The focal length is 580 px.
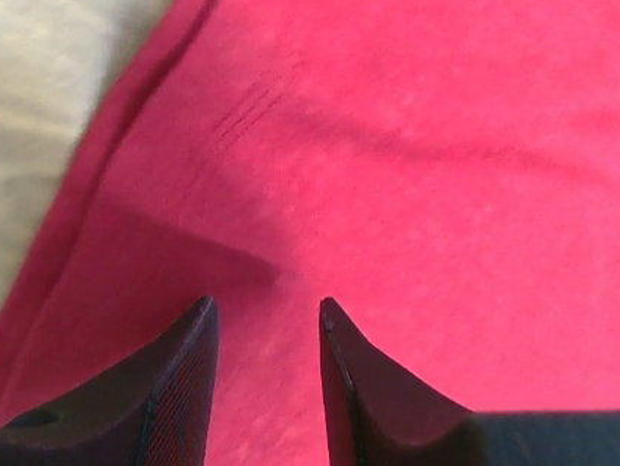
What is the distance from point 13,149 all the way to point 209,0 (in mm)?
55

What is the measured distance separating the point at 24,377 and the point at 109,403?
7.0 centimetres

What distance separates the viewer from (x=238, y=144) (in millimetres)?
145

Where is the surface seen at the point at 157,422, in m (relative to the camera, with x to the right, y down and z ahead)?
(-0.022, 0.028, 0.083)

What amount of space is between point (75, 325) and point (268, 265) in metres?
0.052

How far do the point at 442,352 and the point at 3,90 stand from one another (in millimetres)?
158

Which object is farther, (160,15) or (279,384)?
(279,384)

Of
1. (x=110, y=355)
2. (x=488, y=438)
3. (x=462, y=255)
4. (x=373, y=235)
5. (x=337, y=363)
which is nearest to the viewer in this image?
(x=488, y=438)

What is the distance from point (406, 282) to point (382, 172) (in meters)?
0.039

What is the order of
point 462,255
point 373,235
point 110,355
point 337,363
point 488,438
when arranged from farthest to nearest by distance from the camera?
point 462,255, point 373,235, point 110,355, point 337,363, point 488,438

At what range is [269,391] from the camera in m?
0.173

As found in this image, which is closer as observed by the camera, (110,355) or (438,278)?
(110,355)

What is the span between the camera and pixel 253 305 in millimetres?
161

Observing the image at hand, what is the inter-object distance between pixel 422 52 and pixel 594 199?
0.101 m

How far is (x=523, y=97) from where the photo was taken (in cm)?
18.7

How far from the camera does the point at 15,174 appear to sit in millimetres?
123

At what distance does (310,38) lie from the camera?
5.75 inches

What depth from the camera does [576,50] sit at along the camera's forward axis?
0.627 feet

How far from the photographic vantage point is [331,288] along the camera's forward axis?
0.566 ft

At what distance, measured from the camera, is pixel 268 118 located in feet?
0.482

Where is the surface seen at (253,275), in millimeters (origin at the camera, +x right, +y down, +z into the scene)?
(-16, 12, 159)

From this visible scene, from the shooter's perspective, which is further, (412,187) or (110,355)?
(412,187)

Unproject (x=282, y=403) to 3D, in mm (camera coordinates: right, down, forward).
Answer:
(-8, 53, 177)
